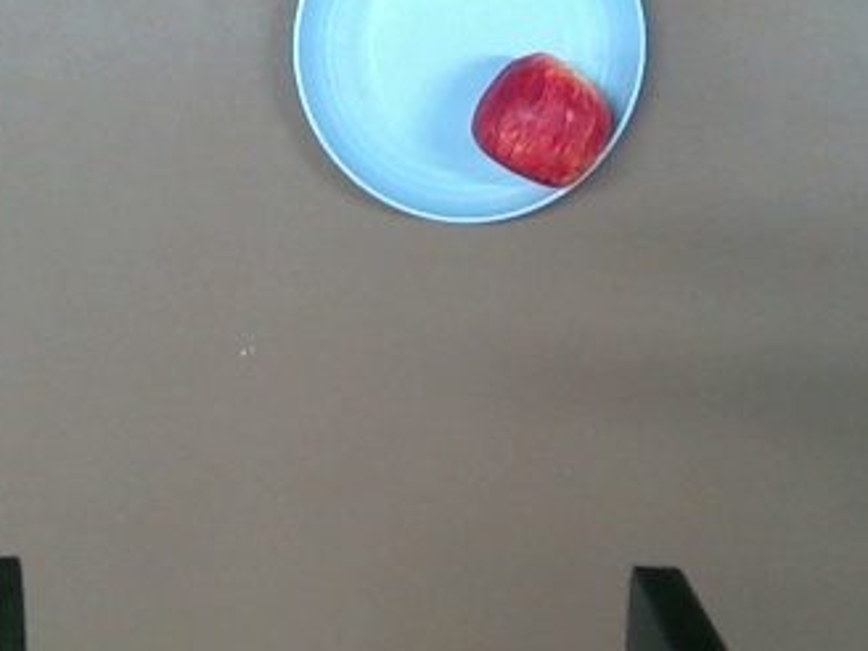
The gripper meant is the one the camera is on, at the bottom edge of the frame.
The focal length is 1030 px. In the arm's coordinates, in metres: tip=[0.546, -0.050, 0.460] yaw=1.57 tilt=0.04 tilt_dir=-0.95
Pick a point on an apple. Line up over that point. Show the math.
Apple: at (543, 117)
Where the gripper would land: (400, 257)
Gap right in the picture ≈ 0.081 m
Gap up in the picture ≈ 0.082 m
Picture right, in the arm's axes = (cos(yaw), sin(yaw)) = (cos(1.57), sin(1.57)) = (0.001, 1.000)
Picture up, in the arm's axes = (-sin(yaw), cos(yaw)) = (-1.000, 0.001)
Move = gap right × picture right + gap up × picture up = 0.081 × (0.001, 1.000) + 0.082 × (-1.000, 0.001) = (-0.082, 0.081) m
Goal = tip + move = (0.546, -0.050) + (-0.082, 0.081) = (0.464, 0.031) m
Length of the move = √((-0.082)² + 0.081²) = 0.115 m
Already lined up (within 0.02 m)? 0.115 ≥ 0.02, so no
